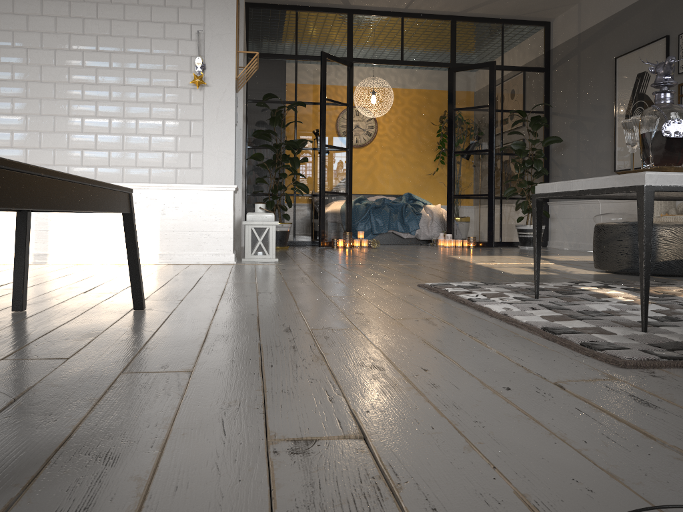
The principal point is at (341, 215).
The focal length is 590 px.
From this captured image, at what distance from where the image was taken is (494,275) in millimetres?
3797

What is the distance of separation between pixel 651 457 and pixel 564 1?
7244 mm

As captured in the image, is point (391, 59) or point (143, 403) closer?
point (143, 403)

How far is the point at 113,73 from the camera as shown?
433 cm

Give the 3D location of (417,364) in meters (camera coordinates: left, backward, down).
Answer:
(-0.19, -1.45, 0.37)

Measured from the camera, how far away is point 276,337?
1.75 meters

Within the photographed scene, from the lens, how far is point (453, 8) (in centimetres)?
739

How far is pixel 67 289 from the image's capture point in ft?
9.22

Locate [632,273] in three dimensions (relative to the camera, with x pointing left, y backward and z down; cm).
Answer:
(-191, -388, 38)

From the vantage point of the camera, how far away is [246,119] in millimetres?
7241

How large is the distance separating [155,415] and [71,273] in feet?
9.51

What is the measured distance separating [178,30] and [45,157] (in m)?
1.34

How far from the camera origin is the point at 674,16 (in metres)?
5.53

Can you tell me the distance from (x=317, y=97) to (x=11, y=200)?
6472 millimetres

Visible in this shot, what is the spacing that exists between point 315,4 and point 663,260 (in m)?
5.17

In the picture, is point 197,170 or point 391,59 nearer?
point 197,170

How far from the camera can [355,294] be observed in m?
2.77

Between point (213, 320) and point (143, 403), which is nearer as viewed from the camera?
point (143, 403)

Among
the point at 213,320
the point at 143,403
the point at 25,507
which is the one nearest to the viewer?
the point at 25,507

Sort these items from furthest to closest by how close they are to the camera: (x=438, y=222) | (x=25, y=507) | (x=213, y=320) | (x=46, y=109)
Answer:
(x=438, y=222) → (x=46, y=109) → (x=213, y=320) → (x=25, y=507)

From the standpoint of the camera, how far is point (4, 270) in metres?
3.76

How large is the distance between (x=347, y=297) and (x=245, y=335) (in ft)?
3.11

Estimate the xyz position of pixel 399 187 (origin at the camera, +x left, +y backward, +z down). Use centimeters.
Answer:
(-102, -1027, -50)
